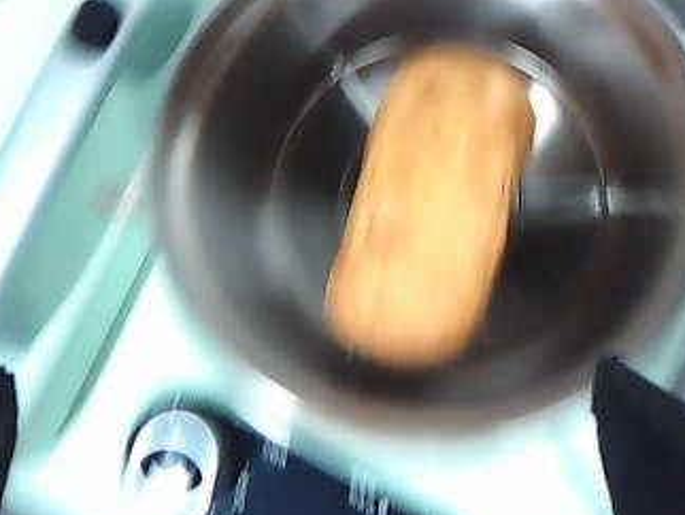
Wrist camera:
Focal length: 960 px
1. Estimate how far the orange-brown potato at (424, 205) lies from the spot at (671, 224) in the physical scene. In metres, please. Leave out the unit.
0.063
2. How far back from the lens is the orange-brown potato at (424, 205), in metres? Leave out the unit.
0.263
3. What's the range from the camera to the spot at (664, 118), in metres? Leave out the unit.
0.246
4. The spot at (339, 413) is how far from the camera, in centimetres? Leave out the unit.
25.8
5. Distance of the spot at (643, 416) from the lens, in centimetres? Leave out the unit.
10.8
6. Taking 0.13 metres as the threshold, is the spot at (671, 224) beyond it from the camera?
yes
